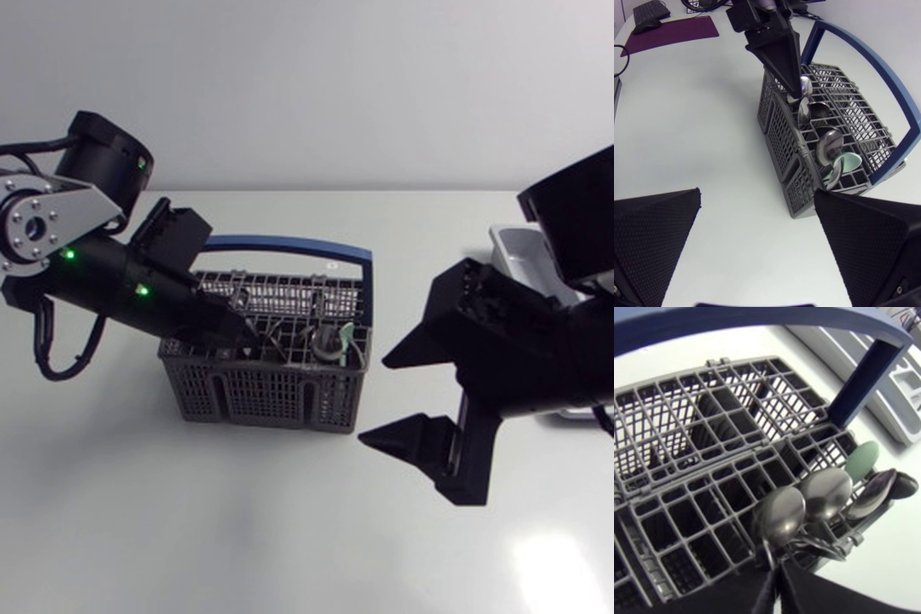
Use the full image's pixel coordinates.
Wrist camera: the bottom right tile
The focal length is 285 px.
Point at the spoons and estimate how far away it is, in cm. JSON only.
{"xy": [798, 506], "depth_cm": 12.0}
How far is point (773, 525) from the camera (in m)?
0.12
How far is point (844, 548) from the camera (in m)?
0.15
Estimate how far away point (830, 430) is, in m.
0.20
